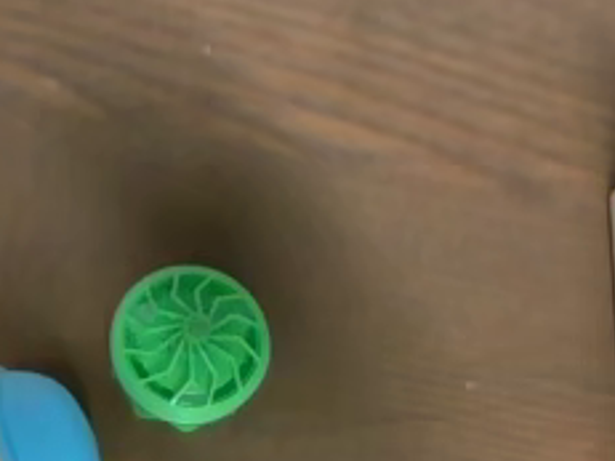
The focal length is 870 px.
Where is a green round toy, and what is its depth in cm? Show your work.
Position in the image: (190, 331)
Opposite edges: (153, 272), (226, 418)
Apparent size = sqrt((226 - 153)^2 + (418 - 272)^2) = 163 px
Actual size ≈ 5.3 cm
Distance from the camera = focal length * actual size / apparent size = 870 * 5.3 / 163 = 28.3 cm
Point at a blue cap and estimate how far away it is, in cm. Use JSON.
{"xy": [35, 419], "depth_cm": 24.4}
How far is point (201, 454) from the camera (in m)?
0.292
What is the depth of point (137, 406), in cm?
29.2
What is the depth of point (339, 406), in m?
0.306
